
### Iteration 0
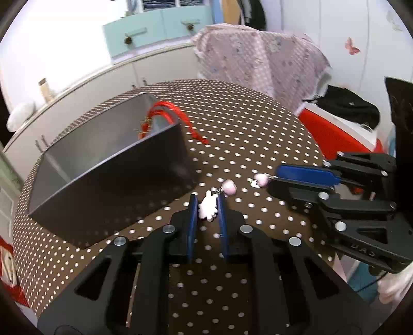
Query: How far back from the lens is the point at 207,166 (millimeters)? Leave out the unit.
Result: 153

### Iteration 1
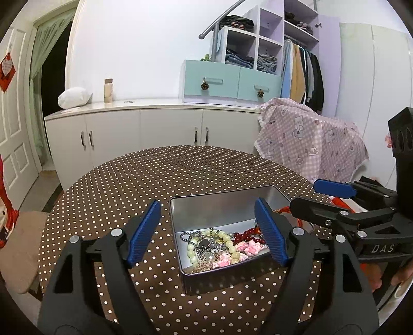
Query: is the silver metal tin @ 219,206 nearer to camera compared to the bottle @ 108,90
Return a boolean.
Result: true
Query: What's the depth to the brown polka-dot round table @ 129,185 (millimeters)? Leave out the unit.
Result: 275
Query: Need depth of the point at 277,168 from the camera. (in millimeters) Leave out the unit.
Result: 396

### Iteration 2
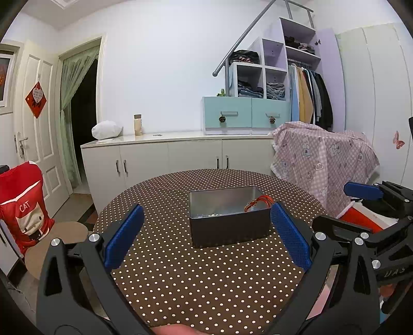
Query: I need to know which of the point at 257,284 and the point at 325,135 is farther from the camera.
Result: point at 325,135
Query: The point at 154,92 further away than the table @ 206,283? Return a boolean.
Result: true
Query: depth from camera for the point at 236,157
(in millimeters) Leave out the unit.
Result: 1142
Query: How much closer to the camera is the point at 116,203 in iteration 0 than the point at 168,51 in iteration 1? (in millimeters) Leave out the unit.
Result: 974
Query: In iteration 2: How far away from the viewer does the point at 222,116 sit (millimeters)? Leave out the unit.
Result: 1139
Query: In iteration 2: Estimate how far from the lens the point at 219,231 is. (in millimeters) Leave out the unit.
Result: 233
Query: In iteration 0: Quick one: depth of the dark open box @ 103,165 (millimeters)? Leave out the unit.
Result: 77
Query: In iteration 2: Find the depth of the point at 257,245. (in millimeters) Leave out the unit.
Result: 237
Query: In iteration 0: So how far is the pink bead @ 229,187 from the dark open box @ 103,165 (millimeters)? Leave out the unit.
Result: 95
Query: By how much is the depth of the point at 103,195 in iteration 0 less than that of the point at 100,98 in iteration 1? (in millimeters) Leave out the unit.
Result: 1010
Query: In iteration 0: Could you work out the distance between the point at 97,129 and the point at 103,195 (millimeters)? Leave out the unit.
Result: 91
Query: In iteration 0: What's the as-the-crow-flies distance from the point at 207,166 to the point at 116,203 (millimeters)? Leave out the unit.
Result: 89
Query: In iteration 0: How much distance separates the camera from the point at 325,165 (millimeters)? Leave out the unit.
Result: 109
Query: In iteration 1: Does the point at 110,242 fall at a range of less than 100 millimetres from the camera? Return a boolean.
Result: true
